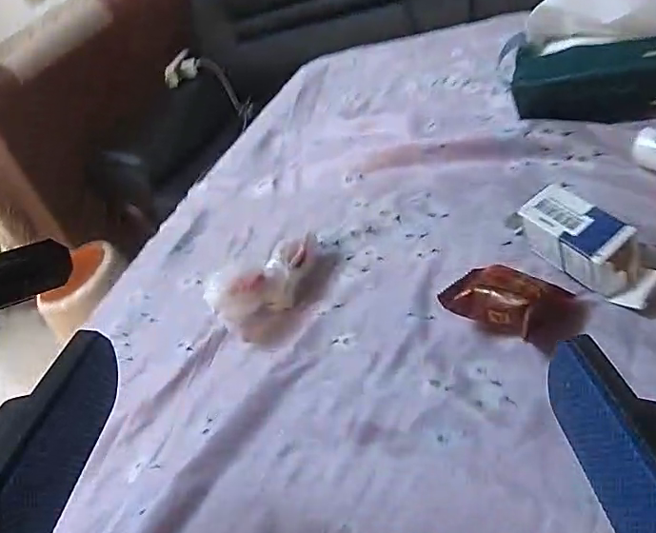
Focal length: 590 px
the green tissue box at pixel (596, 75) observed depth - 42 cm.
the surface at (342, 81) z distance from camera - 74 cm.
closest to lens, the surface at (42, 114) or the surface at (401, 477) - The surface at (401, 477).
